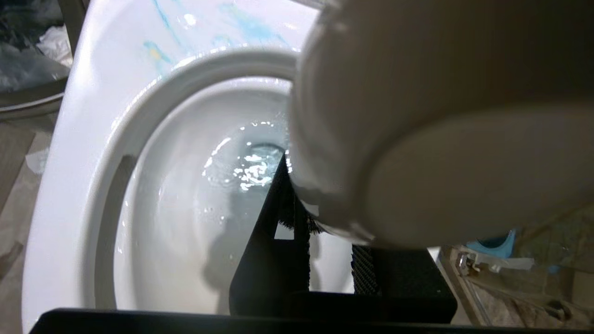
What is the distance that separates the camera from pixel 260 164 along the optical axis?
0.483 m

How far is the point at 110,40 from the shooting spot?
0.268 m

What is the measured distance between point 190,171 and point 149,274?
0.437 feet

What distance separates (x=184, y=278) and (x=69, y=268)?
0.495 ft

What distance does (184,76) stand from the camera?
0.964 ft

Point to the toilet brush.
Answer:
(417, 138)

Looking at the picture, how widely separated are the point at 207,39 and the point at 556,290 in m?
0.625

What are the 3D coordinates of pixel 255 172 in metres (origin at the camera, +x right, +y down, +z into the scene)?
(-0.068, 0.006, 0.480)

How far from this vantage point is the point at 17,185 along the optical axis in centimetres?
63.4

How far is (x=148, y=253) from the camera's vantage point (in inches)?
13.78

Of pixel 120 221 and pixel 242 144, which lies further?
pixel 242 144

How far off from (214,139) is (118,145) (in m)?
0.145

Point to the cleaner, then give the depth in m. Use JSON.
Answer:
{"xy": [157, 51], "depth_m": 0.275}

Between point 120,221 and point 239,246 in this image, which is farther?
point 239,246

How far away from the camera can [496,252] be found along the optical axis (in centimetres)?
56.6

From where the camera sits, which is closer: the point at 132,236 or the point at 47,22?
the point at 132,236

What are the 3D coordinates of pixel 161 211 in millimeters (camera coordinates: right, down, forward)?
(-171, 54, 373)

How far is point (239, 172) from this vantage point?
461 millimetres

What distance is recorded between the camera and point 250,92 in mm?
363
